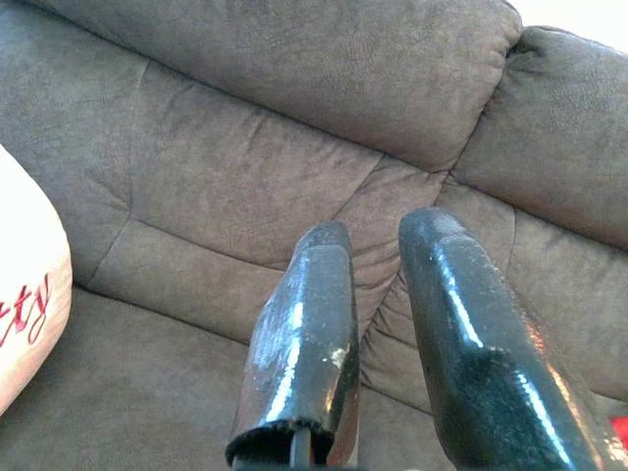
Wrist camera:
- measured depth of pixel (33, 430) (cm): 38
- pixel (609, 193) depth estimate (cm): 47
- farther one between pixel (385, 91) and pixel (428, 183): pixel (428, 183)
- lens-to-pixel (218, 413) distance (cm): 45
- camera-to-pixel (87, 264) distance (cm): 51
- distance camera to pixel (510, 237) (cm): 51
